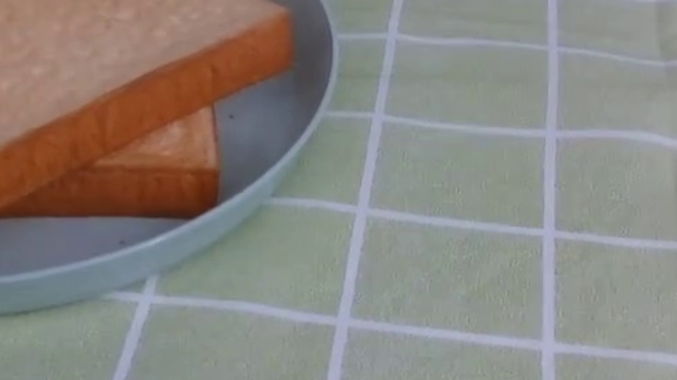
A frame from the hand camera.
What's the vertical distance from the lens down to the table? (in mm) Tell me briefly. It's 213 mm up.
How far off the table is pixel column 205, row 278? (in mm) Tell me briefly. It's 0 mm up.
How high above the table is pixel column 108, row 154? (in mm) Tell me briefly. Its height is 19 mm.
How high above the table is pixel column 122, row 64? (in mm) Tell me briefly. Its height is 35 mm.
